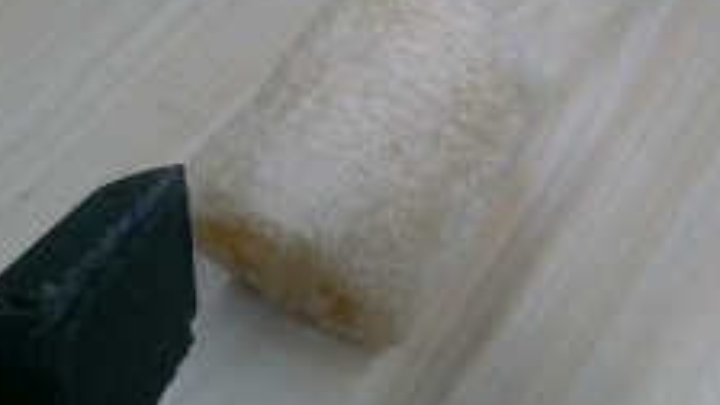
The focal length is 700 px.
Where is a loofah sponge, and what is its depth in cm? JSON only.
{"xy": [371, 152], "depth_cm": 14.5}
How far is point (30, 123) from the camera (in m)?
0.221
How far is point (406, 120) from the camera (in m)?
0.150
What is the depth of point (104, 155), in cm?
21.4
